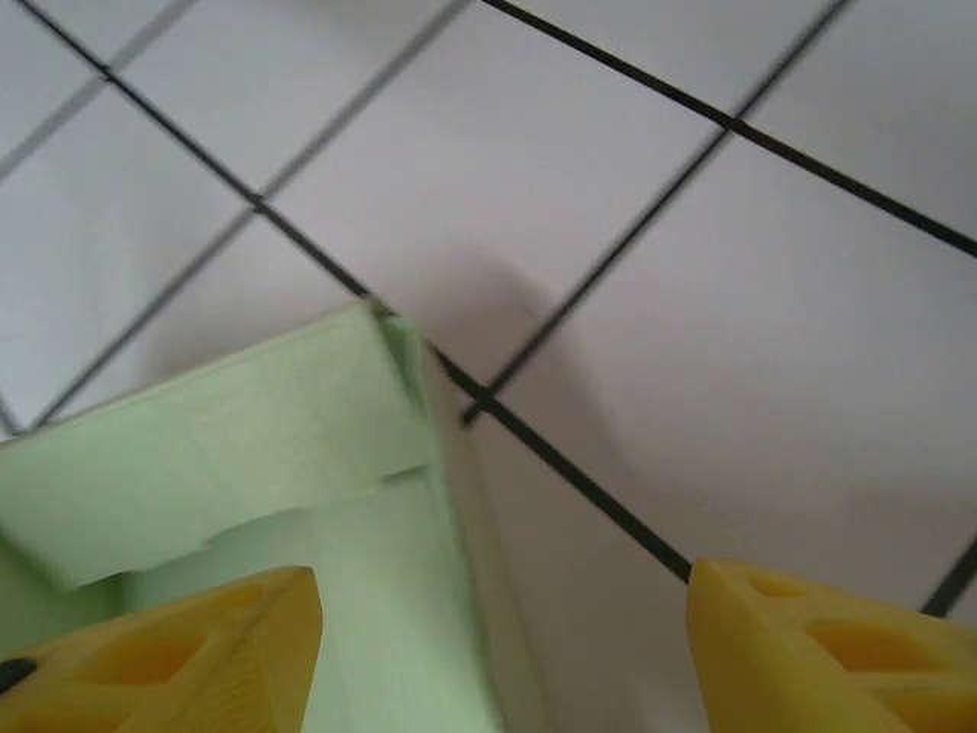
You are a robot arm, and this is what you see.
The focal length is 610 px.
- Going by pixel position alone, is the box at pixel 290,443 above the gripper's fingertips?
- yes
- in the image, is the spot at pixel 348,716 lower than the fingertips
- yes
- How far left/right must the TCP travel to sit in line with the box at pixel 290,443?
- 4.5 cm left
